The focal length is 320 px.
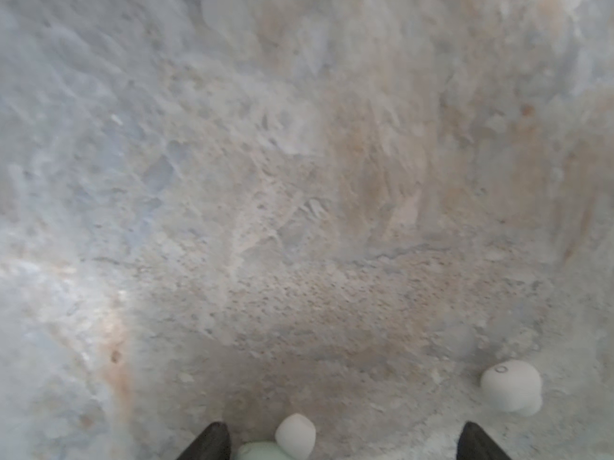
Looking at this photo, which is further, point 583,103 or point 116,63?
point 583,103

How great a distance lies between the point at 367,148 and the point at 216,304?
61 mm

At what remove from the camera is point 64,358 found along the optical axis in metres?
0.09

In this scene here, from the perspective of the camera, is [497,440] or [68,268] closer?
[68,268]

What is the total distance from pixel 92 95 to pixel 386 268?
0.09 m

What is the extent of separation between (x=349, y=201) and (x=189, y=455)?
75mm

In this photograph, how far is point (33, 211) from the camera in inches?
3.27

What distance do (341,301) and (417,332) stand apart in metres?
0.03

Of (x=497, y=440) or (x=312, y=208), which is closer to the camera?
(x=312, y=208)

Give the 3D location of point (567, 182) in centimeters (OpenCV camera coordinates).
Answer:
(9.8, -1.7, 11.1)

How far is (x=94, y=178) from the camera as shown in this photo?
85mm

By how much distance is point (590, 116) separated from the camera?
11.0cm

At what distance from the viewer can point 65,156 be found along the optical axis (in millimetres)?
83

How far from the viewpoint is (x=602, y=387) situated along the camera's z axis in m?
0.13

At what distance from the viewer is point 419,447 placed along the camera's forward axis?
111 millimetres

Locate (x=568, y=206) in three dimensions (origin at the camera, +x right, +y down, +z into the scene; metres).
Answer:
(0.101, -0.008, 0.113)

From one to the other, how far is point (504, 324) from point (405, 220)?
0.191 ft

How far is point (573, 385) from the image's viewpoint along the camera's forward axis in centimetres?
12.4

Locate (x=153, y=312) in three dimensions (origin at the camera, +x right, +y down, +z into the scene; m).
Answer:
(-0.041, 0.021, 0.090)

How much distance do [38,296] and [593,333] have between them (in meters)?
0.20

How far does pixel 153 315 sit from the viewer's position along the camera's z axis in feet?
0.30
